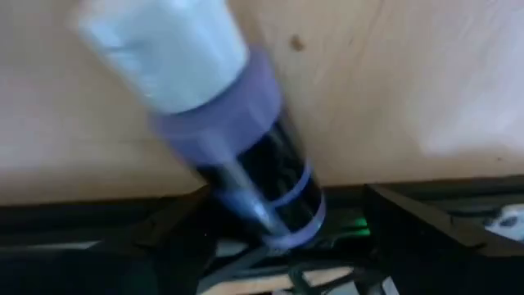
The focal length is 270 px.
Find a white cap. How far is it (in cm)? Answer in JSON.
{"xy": [169, 42], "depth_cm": 5.4}
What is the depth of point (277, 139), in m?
0.07
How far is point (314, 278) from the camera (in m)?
0.17
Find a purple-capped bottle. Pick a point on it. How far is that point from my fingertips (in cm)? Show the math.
Where the fingertips would meet: at (289, 194), depth ~ 10.9 cm
Purple-capped bottle: at (221, 120), depth ~ 6.3 cm
Ahead = object depth - fingertip depth = 6.3 - 10.9 = -4.6 cm
Right of the fingertips ~ -2.1 cm
Down from the fingertips ~ -2.5 cm
Distance = sqrt(ahead**2 + right**2 + down**2) = sqrt((-4.6)**2 + (-2.1)**2 + (-2.5)**2) = 5.6 cm
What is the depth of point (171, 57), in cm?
5.6
